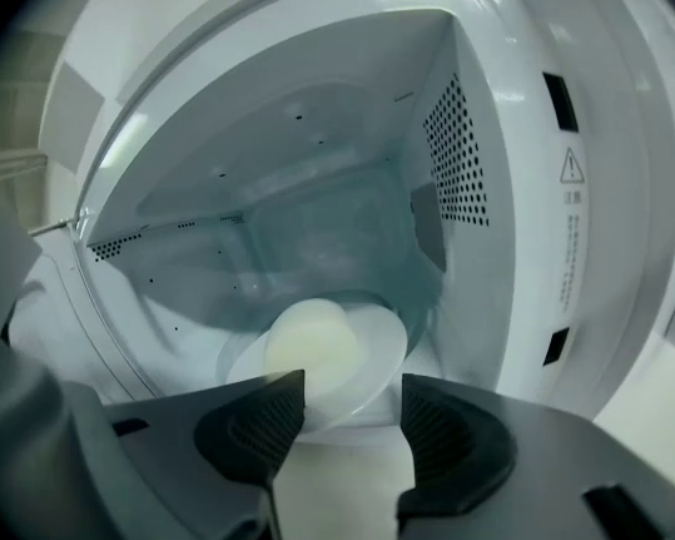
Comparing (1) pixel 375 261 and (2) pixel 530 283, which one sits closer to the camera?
(2) pixel 530 283

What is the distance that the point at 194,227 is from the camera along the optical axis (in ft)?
0.789

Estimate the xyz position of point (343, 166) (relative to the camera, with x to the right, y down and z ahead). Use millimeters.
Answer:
(7, -145, 247)

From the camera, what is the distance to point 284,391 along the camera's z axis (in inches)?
2.93

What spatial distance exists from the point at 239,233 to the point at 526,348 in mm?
396

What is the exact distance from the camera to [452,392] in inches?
2.19

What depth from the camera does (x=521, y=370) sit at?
59 millimetres

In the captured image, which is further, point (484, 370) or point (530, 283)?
point (484, 370)

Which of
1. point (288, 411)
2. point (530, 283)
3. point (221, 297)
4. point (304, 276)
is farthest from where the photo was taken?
point (304, 276)

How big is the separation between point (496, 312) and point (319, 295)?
275mm

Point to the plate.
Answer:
[383,341]

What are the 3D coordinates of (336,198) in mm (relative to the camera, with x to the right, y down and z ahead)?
(-3, -114, 293)

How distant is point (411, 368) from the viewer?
4.74 inches

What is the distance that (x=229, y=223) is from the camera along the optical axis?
31.3 cm

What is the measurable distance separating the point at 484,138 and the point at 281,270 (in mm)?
356

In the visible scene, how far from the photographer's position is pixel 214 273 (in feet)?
0.933

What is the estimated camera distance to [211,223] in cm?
27.3

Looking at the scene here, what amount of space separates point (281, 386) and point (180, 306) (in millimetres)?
220
